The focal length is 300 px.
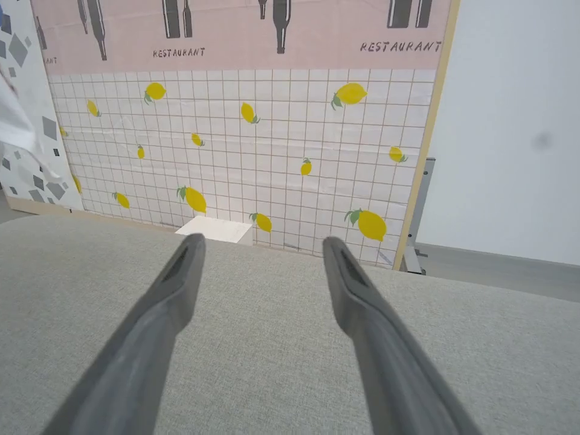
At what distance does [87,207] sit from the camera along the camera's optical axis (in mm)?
1176

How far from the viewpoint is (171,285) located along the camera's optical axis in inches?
3.18

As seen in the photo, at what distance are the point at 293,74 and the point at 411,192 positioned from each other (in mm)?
439

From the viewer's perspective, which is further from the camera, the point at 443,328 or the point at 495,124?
the point at 495,124

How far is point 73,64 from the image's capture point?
0.915 meters

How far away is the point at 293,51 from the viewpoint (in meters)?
0.762

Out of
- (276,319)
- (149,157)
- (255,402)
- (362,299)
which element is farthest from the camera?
(149,157)

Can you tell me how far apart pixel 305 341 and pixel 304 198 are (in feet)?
2.152

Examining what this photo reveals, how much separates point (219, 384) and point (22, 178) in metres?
1.564

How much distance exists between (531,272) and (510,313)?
85.8 centimetres

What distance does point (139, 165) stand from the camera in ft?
3.349

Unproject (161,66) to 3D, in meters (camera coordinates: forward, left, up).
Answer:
(0.852, 0.388, 0.458)

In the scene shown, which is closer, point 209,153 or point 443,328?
point 443,328

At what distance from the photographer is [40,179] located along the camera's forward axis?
1.174 m

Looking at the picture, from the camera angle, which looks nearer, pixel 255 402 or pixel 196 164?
pixel 255 402

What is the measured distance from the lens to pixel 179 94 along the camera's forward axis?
2.875 ft

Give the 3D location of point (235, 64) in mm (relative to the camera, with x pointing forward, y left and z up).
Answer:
(805, 149, 423)

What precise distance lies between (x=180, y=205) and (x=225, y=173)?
0.232 m

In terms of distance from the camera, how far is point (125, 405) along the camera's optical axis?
53mm

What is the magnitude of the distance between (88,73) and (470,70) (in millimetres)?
1167

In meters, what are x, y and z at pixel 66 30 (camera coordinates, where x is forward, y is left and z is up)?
(0.869, 0.730, 0.617)

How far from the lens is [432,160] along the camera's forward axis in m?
0.951

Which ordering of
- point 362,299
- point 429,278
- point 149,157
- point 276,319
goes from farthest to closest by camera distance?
point 149,157
point 429,278
point 276,319
point 362,299
